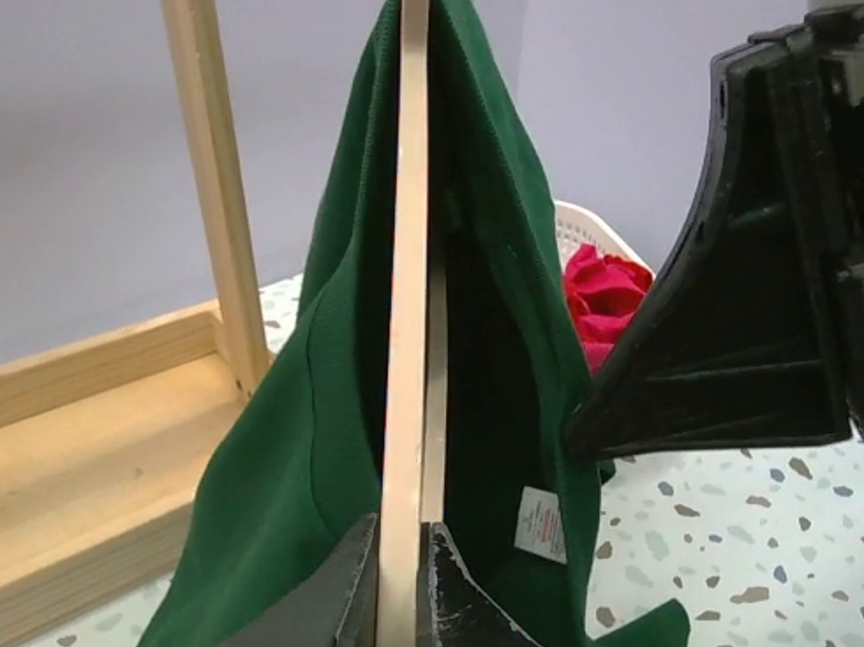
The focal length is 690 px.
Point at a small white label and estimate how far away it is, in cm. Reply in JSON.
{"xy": [538, 524], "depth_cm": 24.5}
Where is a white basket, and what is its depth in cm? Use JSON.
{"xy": [580, 226], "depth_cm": 75.8}
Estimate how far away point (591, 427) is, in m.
0.200
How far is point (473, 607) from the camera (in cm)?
9.6
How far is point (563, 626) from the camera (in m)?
0.249
